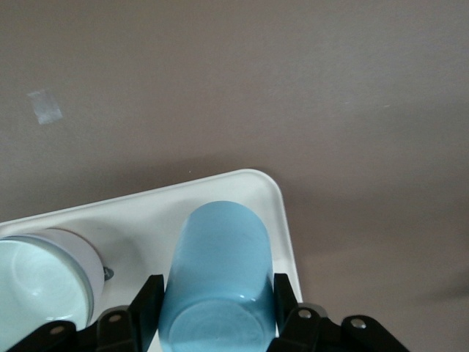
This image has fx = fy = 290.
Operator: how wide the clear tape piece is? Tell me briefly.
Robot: It's about 0.9 inches across.
